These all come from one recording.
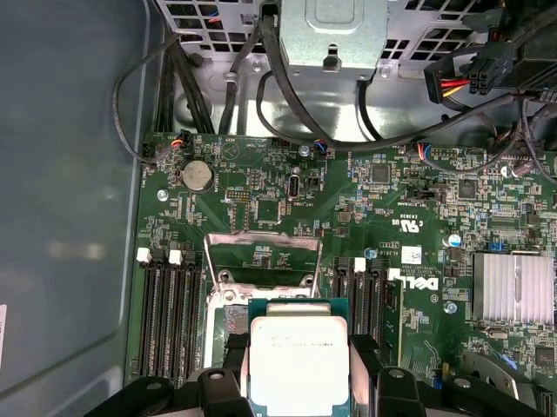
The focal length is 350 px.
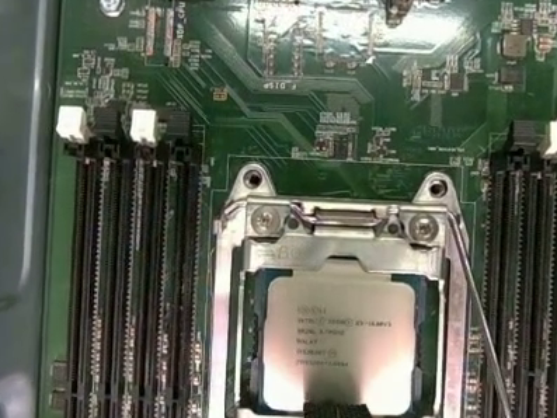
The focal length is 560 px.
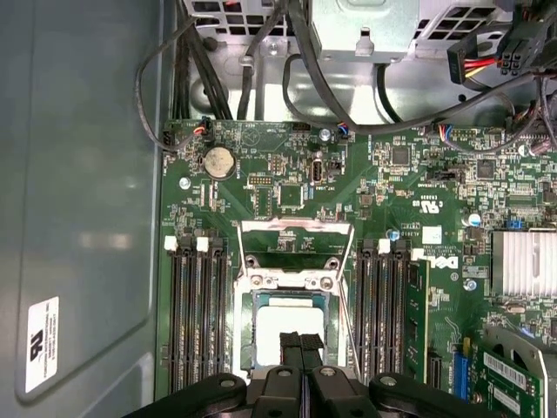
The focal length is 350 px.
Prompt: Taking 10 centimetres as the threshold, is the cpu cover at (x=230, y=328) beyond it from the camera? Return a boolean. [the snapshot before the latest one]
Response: True

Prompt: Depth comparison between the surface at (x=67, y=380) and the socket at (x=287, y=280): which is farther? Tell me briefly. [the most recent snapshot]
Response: The socket at (x=287, y=280), by depth.

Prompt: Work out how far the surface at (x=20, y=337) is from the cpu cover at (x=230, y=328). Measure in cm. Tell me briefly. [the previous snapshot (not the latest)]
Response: Just about 6.1 centimetres.

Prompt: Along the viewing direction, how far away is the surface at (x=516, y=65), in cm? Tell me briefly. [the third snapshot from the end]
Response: Its depth is about 16.4 centimetres.

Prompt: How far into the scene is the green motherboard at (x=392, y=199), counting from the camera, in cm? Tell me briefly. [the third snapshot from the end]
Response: Maybe 23.0 centimetres.

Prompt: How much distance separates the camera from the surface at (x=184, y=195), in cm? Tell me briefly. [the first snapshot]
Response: Roughly 23.4 centimetres.

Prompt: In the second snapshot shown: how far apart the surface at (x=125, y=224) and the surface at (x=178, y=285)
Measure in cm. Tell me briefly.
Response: Best guess: 2.4 centimetres.

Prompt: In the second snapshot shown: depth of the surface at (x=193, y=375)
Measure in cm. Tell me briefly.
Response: Depth: 16.8 centimetres.

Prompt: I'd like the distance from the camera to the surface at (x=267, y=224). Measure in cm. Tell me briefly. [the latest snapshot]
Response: Approximately 23.0 centimetres.

